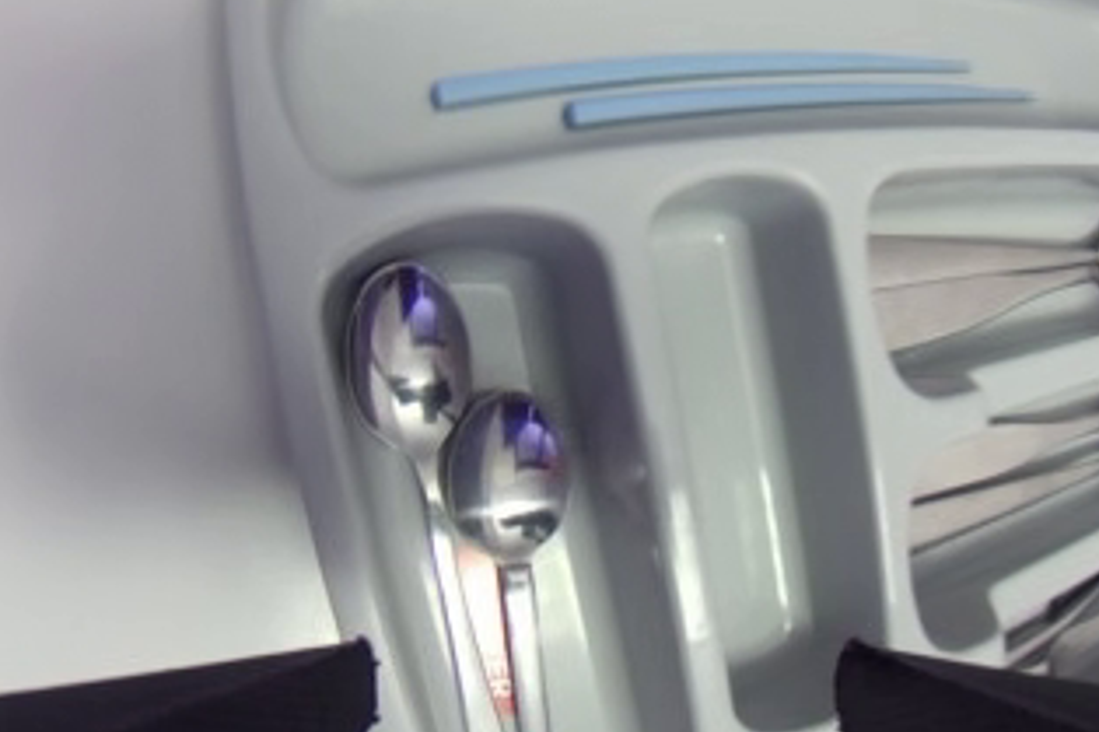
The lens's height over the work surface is 7.3 inches.
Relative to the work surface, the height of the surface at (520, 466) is 0.8 inches.
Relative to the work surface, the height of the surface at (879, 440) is 1.8 inches.
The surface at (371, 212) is 1.3 inches above the work surface.
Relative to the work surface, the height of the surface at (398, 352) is 0.7 inches.
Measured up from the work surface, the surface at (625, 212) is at 1.6 inches.
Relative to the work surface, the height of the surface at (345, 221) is 1.3 inches.
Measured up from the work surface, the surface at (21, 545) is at 0.0 inches.
